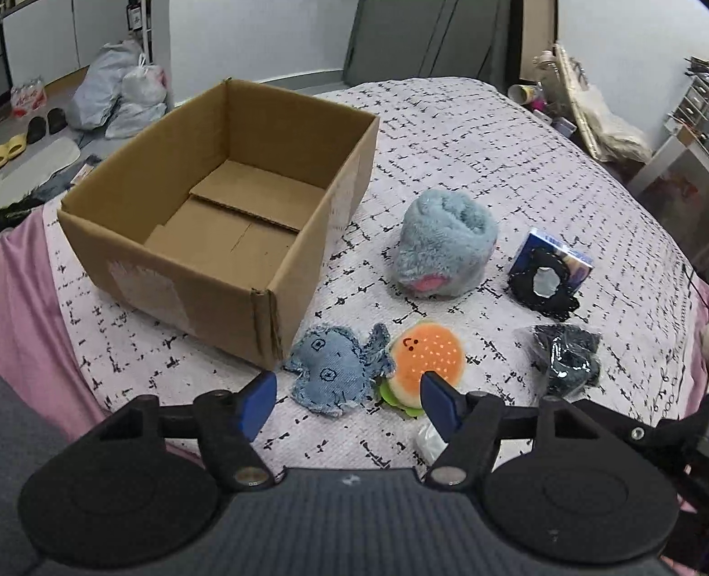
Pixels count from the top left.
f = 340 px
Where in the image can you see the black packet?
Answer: (566, 358)
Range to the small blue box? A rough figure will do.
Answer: about 27 cm
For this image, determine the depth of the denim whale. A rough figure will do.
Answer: about 20 cm
